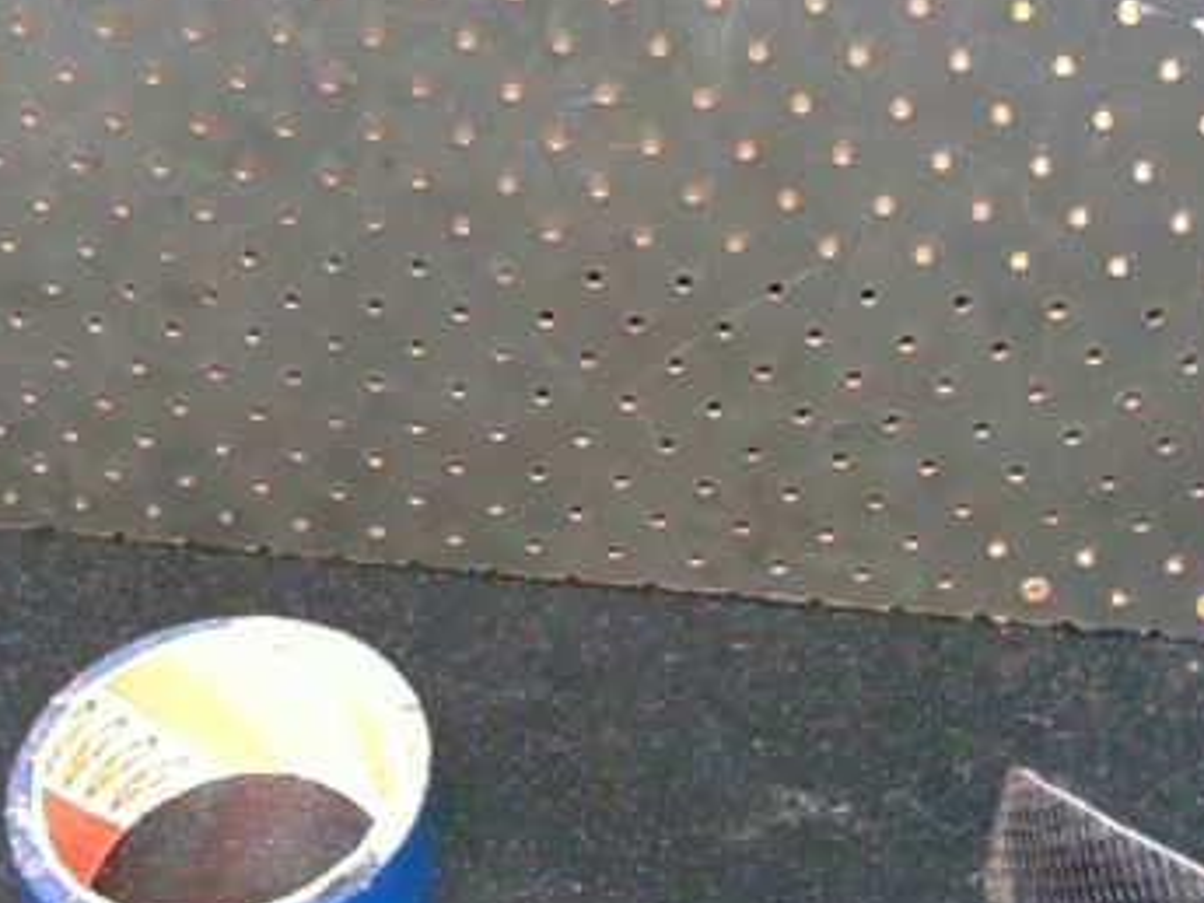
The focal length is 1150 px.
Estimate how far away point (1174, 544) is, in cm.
34.0
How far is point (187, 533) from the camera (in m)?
0.390
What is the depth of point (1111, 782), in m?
0.303
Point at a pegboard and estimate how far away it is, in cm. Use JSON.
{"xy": [831, 204], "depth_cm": 31.4}
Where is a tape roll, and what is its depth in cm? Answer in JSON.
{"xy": [215, 806], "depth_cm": 29.2}
